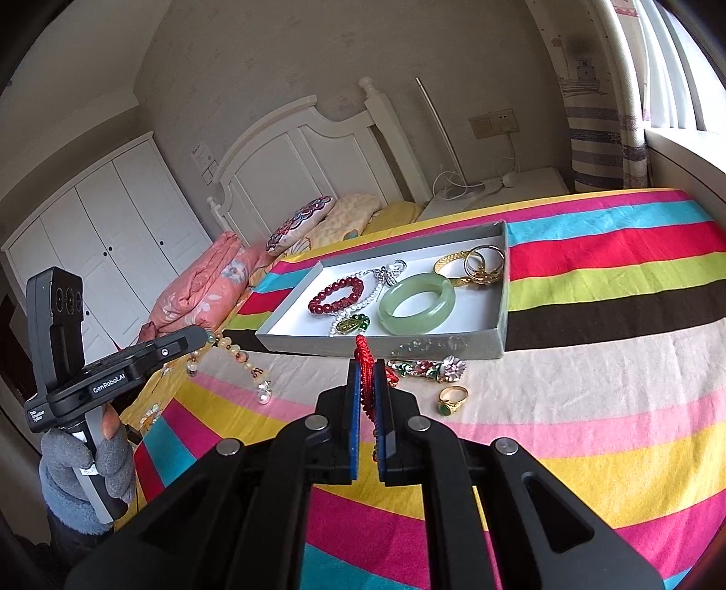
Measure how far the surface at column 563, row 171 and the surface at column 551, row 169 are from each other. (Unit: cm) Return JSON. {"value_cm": 7.7}
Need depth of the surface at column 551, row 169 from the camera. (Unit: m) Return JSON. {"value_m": 0.753}
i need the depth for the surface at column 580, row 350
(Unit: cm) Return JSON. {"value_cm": 15.4}
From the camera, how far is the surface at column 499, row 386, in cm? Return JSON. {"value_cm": 17.2}
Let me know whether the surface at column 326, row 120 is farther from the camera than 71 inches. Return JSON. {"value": false}
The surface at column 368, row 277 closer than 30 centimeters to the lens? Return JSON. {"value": false}
